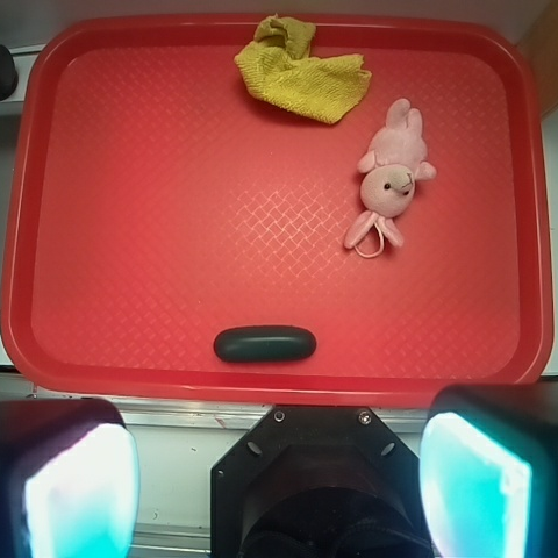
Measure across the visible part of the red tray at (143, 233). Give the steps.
Actual span ≈ 42.2 cm
Edge pixels: (11, 201), (545, 216)
Span in the image = sqrt((545 - 11)^2 + (216 - 201)^2) = 534 px
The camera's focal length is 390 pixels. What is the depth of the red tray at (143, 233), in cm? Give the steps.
Depth = focal length * actual span / span in the image = 390 * 42.2 / 534 = 30.8 cm
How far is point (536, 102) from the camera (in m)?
0.29
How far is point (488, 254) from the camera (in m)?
0.30
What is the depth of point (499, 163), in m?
0.31
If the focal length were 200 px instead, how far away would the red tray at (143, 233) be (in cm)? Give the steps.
Depth = focal length * actual span / span in the image = 200 * 42.2 / 534 = 15.8 cm
